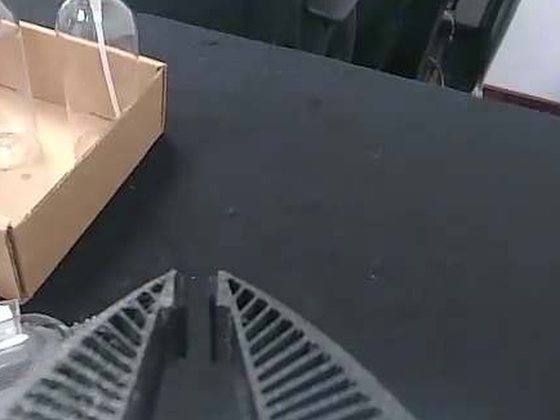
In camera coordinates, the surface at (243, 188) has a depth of 12.7 inches.
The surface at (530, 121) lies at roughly 15.9 inches from the camera.
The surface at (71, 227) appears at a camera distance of 10.6 inches.
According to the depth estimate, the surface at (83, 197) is 10.6 inches from the camera.
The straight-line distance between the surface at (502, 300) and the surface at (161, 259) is 6.5 inches.
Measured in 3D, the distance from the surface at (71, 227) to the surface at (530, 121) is 11.9 inches.
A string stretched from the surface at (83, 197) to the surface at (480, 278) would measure 7.8 inches.
